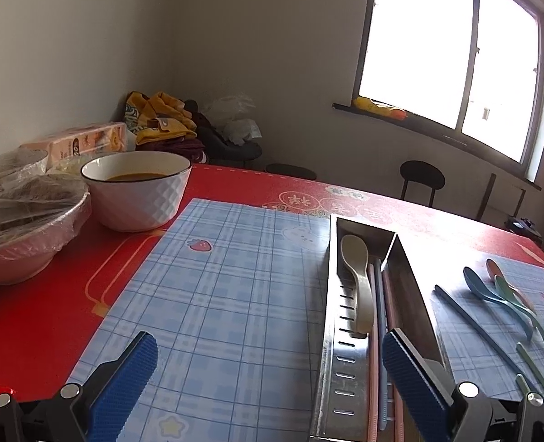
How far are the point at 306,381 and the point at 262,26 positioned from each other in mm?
1344

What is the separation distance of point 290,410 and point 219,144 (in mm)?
926

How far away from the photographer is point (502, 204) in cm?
132.2

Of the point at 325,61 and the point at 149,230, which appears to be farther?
the point at 325,61

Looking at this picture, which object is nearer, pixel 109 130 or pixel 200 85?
pixel 109 130

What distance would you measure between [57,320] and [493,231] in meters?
0.89

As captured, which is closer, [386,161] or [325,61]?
[325,61]

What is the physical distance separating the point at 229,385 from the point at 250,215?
0.27 metres

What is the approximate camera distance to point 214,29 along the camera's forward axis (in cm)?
105.7

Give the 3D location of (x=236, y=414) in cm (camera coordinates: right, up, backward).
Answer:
(-2.1, -11.6, -13.9)

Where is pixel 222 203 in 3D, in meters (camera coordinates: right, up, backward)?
(-0.076, 0.028, -0.425)

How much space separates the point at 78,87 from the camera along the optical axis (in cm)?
55.1

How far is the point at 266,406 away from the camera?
147 millimetres

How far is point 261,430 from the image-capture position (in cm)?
13.1

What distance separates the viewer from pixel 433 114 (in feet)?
4.25

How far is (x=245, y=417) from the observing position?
13.8 centimetres

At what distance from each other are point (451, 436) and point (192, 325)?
0.631ft

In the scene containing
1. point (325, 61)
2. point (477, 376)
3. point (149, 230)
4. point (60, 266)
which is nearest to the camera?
point (477, 376)

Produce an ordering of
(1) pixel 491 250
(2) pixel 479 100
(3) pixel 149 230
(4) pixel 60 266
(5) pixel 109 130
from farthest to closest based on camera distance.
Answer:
(2) pixel 479 100
(5) pixel 109 130
(1) pixel 491 250
(3) pixel 149 230
(4) pixel 60 266

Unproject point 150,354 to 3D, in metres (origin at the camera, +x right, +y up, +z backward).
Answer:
(-0.047, -0.051, -0.091)

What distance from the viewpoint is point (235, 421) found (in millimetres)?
134

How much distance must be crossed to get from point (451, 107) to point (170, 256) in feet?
5.44

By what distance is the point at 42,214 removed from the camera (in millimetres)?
184
